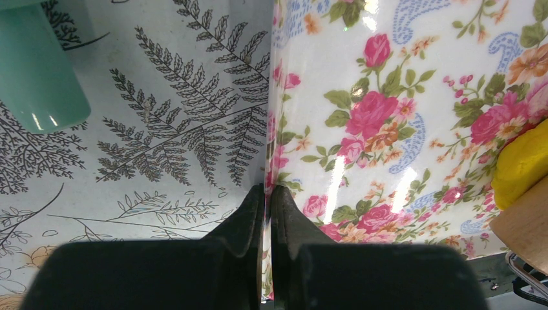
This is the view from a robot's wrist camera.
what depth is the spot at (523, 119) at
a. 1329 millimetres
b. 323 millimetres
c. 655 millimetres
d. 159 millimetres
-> d
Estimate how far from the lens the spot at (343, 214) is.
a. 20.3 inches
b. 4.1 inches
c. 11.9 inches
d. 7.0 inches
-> d
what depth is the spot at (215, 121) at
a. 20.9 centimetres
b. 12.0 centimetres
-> b
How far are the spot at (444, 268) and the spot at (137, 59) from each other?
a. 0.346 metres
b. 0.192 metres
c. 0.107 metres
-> c
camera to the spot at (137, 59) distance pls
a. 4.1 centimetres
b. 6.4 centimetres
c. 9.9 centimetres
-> c
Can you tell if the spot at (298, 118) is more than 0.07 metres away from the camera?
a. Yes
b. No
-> a
